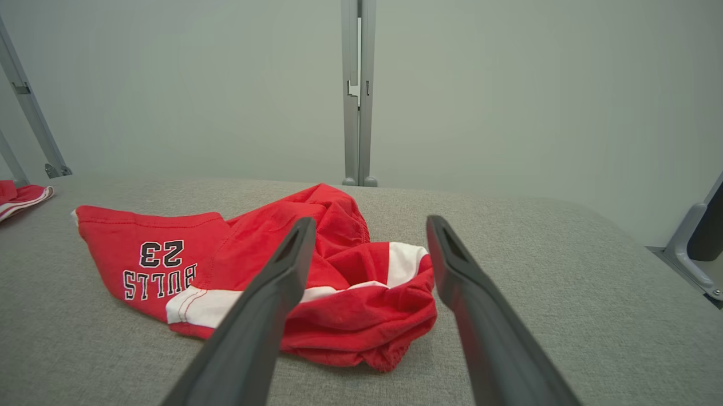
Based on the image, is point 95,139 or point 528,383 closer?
point 528,383

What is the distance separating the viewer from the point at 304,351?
0.635ft

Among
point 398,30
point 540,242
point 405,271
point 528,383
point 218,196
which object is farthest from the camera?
point 398,30

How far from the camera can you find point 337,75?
0.669 meters

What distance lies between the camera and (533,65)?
0.615 meters

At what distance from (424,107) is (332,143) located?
0.249 meters

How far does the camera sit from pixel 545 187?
29.14 inches

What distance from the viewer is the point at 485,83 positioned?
0.645m

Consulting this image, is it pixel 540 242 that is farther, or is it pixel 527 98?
pixel 527 98

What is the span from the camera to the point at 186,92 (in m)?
0.733

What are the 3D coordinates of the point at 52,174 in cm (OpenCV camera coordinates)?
(-103.4, -9.7, 89.6)

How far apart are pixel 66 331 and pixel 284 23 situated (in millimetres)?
662

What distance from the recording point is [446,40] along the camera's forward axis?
61.6 cm

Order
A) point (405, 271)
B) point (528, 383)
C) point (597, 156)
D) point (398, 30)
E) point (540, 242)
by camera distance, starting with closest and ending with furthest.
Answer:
point (528, 383)
point (405, 271)
point (540, 242)
point (398, 30)
point (597, 156)

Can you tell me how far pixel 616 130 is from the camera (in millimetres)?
651

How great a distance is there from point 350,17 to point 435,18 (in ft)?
0.605

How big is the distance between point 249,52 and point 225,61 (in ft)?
0.223

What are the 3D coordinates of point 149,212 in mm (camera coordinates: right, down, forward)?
(-280, 13, 367)

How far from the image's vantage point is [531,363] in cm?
5.6

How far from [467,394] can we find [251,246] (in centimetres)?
20.3

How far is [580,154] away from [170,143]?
43.37 inches

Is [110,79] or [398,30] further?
[110,79]

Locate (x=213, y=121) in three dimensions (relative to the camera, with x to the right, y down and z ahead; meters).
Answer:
(-0.400, -0.222, 0.762)
